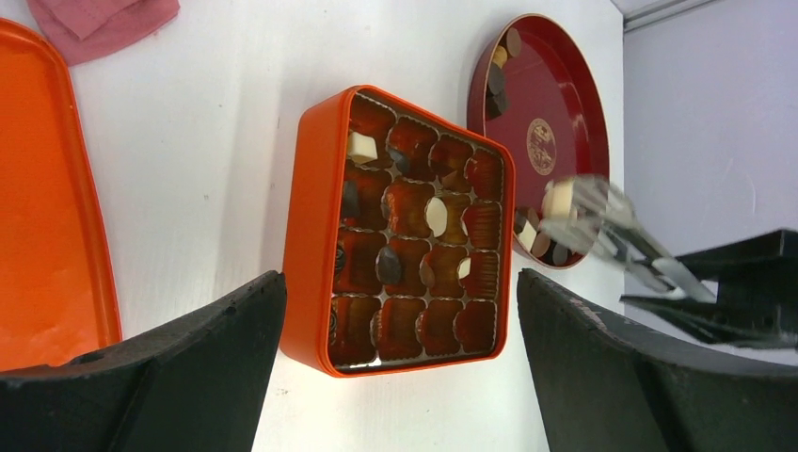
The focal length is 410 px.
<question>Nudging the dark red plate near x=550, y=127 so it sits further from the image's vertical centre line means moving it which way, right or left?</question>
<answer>right</answer>
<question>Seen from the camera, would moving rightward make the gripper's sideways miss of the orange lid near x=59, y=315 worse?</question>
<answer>yes</answer>
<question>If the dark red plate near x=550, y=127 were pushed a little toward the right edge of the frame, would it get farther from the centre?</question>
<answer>yes</answer>
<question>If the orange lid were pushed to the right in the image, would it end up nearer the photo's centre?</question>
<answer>yes</answer>
